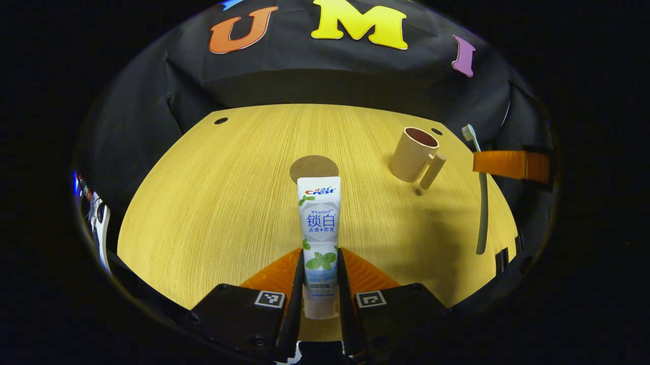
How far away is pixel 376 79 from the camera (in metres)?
0.447

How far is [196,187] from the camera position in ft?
0.835

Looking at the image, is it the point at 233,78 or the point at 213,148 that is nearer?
the point at 213,148

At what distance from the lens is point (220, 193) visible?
0.824 feet

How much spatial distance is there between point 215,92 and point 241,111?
0.610 ft

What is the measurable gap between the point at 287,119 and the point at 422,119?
56.7 centimetres

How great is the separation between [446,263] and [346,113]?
1.799 feet

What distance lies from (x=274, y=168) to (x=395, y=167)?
0.766 feet

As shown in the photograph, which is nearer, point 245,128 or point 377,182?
point 377,182

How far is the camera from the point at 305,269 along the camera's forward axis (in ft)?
0.379

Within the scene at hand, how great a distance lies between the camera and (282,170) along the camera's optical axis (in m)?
0.297

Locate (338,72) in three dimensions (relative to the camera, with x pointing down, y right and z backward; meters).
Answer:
(-0.457, 0.053, -0.430)

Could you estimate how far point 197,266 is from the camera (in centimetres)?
15.8

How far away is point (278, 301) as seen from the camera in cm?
6.1

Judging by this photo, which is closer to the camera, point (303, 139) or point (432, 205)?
point (432, 205)

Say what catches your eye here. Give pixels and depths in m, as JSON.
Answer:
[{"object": "toothpaste", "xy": [319, 223], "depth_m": 0.122}, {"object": "table", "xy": [213, 203], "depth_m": 0.237}, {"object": "coaster", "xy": [313, 168], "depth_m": 0.303}]

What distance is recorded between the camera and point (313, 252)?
11.7 cm

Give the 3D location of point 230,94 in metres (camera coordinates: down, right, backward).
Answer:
(-0.421, -0.368, -0.463)
